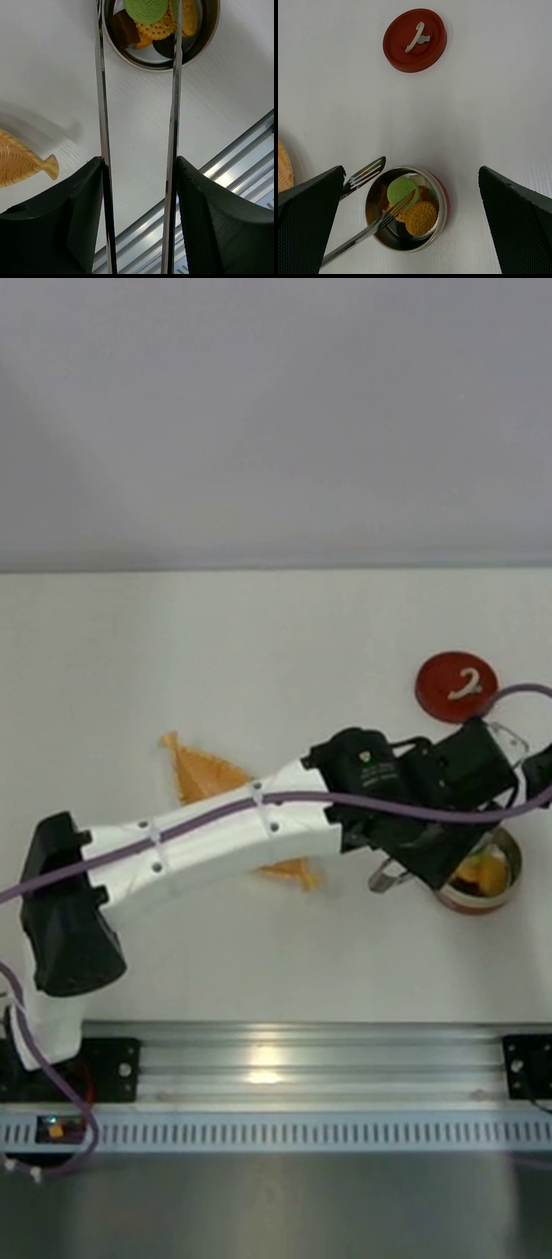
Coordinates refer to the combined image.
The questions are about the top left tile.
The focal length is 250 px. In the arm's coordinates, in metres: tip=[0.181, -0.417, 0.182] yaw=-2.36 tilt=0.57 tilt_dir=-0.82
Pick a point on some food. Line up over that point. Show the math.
Food: pixel (146, 0)
Spot straight below the gripper: (137, 106)
Gap right in the image ≈ 0.009 m
Gap up in the image ≈ 0.112 m
Image right, in the arm's axes = (cos(yaw), sin(yaw)) = (cos(-2.36), sin(-2.36)) = (-0.710, -0.704)
Image up, in the arm's axes = (-sin(yaw), cos(yaw)) = (0.704, -0.710)
Move = gap right · image right + gap up · image up = 0.009 · (-0.710, -0.704) + 0.112 · (0.704, -0.710) = (0.072, -0.086) m
Goal = tip + move = (0.181, -0.417) + (0.072, -0.086) = (0.253, -0.503) m
Length of the move = √(0.072² + (-0.086)²) = 0.112 m
Already lined up (within 0.02 m)? 0.112 ≥ 0.02, so no
